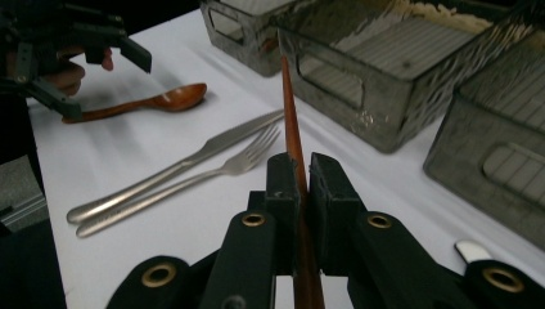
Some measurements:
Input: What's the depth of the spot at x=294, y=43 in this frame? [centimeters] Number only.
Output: 26.2
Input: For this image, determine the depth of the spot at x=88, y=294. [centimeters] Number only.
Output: 19.7
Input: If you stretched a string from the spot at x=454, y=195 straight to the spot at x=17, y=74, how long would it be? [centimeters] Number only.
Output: 36.8
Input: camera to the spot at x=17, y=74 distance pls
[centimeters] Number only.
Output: 23.5
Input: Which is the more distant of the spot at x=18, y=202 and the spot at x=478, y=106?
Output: spot at x=18, y=202
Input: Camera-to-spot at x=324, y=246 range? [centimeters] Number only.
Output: 7.4
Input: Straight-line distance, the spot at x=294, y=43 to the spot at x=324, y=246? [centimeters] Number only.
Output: 22.8
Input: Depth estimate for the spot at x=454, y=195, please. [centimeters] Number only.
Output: 21.0
